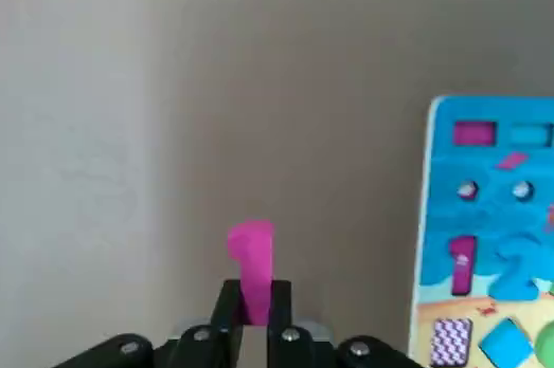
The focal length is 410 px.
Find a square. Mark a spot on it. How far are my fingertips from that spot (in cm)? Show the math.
Where the fingertips would meet: at (258, 302), depth ≈ 15.6 cm
Square: at (451, 338), depth ≈ 25.1 cm
Forward = object depth - fingertip depth = 25.1 - 15.6 = 9.5 cm
Right of the fingertips ≈ 11.4 cm
Down from the fingertips ≈ 5.4 cm
Distance = √(forward² + right² + down²) = √(9.5² + 11.4² + 5.4²) = 15.8 cm
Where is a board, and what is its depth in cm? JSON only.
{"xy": [515, 295], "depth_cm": 24.4}
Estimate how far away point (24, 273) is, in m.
0.238
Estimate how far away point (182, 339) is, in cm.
10.7
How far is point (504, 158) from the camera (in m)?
0.234
